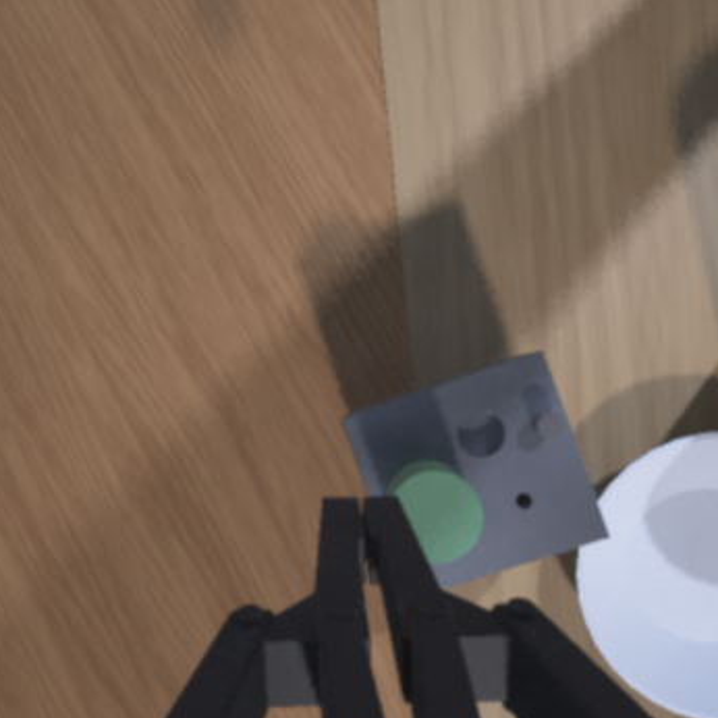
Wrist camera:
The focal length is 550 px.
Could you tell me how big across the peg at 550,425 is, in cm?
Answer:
1.1cm
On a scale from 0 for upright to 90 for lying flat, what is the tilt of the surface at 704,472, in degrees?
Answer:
58 deg
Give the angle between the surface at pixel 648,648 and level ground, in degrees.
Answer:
35 deg
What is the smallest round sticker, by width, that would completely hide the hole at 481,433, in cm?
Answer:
2.1cm
